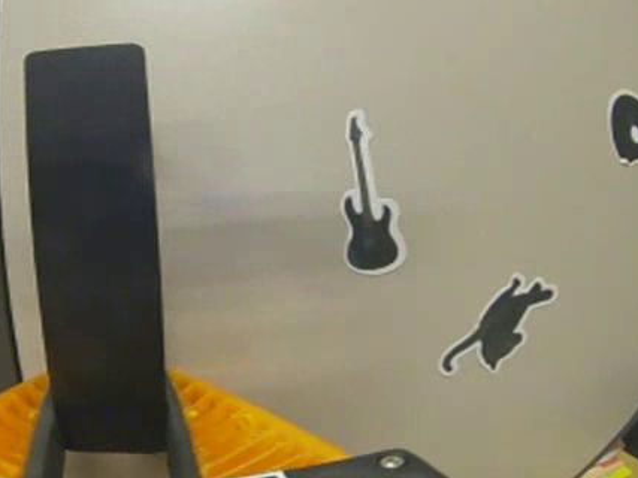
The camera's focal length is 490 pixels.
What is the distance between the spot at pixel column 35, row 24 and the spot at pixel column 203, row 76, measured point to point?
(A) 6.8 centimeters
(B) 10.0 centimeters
A
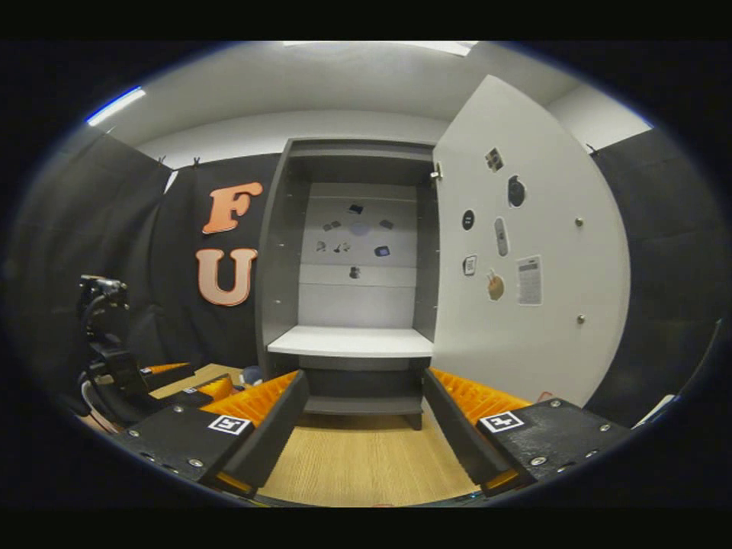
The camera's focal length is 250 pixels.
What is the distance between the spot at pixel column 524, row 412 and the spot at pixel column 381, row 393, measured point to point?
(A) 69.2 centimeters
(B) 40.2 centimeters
A
